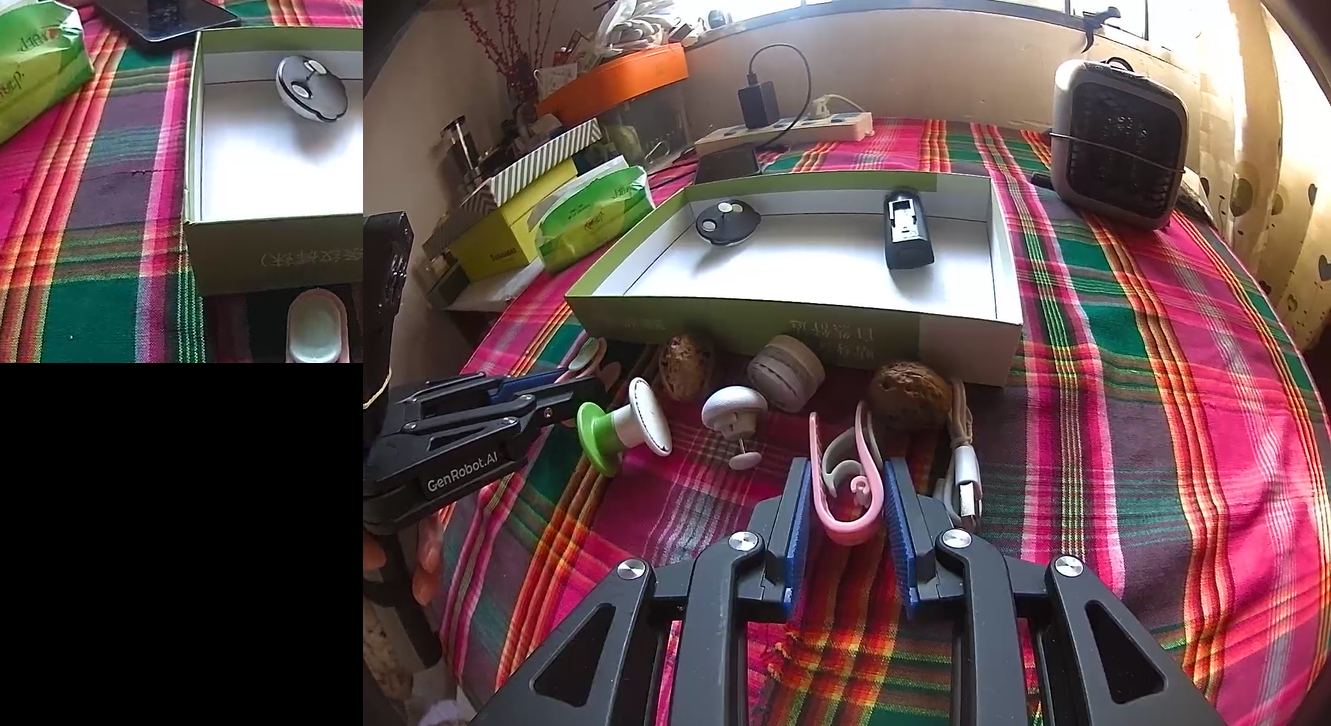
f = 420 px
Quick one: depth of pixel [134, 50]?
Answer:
approx. 0.301 metres
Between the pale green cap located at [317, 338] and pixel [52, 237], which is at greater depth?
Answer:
pixel [52, 237]
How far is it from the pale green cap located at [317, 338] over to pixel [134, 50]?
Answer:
approx. 0.251 metres
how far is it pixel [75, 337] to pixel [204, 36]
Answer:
approx. 0.164 metres
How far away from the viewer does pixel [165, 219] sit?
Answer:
approx. 0.174 metres
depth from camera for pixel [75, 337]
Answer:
approx. 0.140 metres
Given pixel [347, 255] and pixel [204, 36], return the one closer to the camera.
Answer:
pixel [347, 255]
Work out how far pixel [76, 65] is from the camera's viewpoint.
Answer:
approx. 0.254 metres
